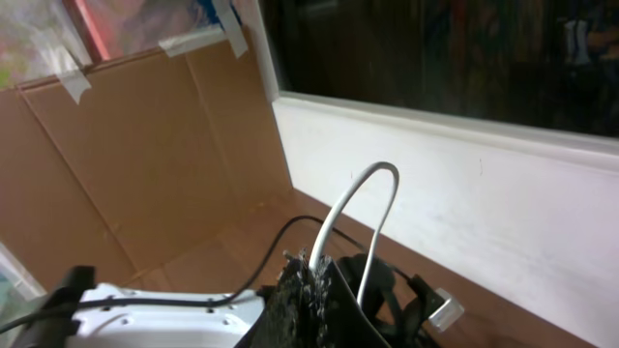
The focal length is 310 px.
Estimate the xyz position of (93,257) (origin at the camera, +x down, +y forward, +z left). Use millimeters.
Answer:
(247, 903, 619)

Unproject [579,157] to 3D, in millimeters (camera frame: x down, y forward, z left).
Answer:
(-23, 463, -407)

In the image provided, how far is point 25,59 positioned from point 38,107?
10.7 centimetres

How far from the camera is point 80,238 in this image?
34.19 inches

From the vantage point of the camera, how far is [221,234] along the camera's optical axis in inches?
42.98

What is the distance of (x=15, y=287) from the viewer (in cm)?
82.5

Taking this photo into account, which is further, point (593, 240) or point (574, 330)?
point (574, 330)

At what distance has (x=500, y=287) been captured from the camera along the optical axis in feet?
2.225

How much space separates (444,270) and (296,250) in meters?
0.408

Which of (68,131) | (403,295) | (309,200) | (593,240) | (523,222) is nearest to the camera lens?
(593,240)

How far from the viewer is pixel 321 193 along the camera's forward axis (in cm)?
111.0

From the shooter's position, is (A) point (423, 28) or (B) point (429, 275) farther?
(B) point (429, 275)

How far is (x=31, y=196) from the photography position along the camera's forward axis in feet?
2.545

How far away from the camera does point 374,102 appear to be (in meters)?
0.841

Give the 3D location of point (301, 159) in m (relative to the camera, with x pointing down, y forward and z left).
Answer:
(-0.048, 1.115, 0.019)

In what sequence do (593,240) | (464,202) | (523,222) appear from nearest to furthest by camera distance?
(593,240), (523,222), (464,202)

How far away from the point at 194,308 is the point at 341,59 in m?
0.741

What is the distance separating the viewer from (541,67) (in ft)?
1.736

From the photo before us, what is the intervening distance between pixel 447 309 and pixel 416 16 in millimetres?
572

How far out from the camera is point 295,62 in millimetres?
1027

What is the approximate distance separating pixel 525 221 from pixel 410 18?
46.7cm

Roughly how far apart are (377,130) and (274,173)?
0.539m

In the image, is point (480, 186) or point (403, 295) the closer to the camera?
point (480, 186)
